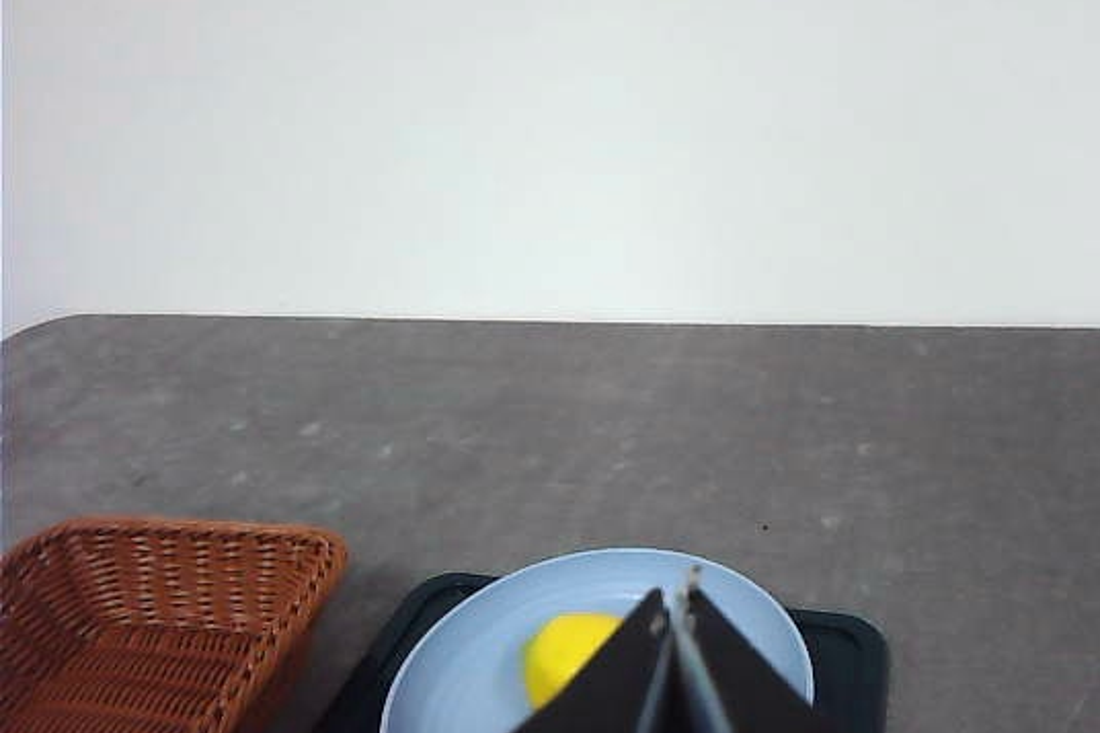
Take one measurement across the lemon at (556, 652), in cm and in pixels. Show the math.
Actual size ≈ 4.4 cm
Opposite edges: (525, 684), (595, 614)
Size in pixels = √((595 - 525)² + (684 - 614)²) = 99 px
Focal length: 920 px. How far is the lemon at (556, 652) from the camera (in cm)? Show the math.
Depth = focal length × actual size / size in pixels = 920 × 4.4 / 99 = 40.9 cm
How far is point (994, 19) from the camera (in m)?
0.670
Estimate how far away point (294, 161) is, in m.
0.838
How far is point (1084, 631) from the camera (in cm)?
48.0
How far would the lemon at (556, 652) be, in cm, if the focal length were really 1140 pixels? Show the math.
Depth = focal length × actual size / size in pixels = 1140 × 4.4 / 99 = 50.7 cm
